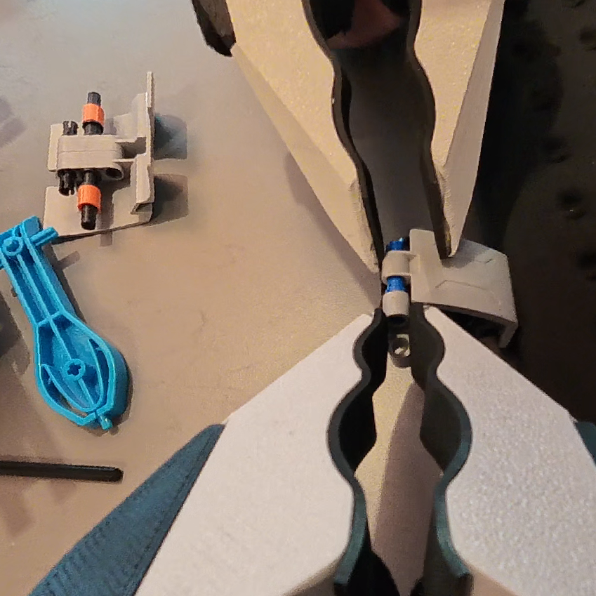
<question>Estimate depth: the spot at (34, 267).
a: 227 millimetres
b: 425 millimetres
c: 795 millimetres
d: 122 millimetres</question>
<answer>a</answer>
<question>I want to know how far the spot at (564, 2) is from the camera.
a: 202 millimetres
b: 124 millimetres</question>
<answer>a</answer>
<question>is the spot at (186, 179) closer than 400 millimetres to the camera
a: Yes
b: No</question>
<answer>a</answer>
